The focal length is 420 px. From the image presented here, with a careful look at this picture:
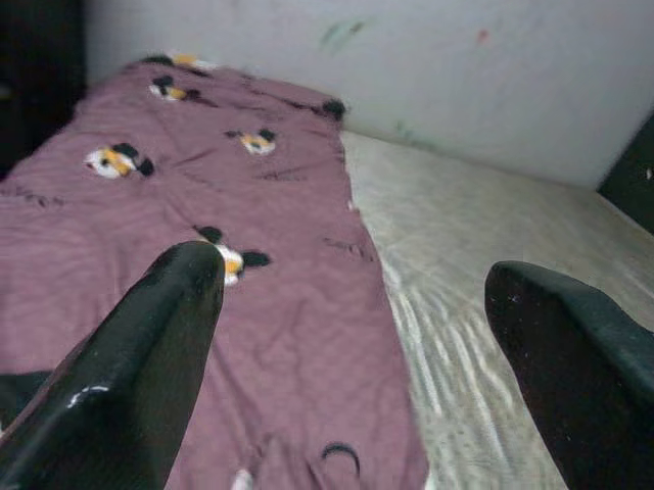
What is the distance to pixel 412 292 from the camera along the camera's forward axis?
0.756 meters

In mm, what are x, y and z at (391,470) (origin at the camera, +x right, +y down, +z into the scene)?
(65, 240, 439)

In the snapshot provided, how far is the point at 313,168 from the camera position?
98.4 centimetres

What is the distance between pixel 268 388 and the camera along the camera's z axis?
484mm

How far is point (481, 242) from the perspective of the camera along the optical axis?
100.4 cm

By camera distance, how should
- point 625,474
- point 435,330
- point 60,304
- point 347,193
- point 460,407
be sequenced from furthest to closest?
point 347,193, point 435,330, point 460,407, point 60,304, point 625,474

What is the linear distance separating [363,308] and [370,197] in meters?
0.445

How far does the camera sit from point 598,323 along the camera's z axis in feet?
0.221

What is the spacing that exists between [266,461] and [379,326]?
0.948 feet

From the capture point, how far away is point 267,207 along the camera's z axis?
31.64 inches

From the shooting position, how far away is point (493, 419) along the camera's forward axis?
0.568m

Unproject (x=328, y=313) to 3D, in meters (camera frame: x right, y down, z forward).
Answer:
(-0.003, 0.103, 0.613)

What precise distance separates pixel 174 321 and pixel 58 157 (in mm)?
851

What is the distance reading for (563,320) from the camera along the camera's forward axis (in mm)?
73

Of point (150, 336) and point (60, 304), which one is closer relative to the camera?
point (150, 336)

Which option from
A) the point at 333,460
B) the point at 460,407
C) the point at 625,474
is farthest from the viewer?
the point at 460,407

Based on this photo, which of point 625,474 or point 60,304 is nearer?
point 625,474

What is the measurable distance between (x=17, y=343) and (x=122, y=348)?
1.638ft

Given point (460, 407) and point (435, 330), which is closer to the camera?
point (460, 407)

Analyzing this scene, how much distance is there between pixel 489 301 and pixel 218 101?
115.1 cm

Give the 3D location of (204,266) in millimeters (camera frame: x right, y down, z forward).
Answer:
(-27, 5, 89)

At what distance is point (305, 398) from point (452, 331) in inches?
12.50

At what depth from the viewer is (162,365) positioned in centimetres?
6.7
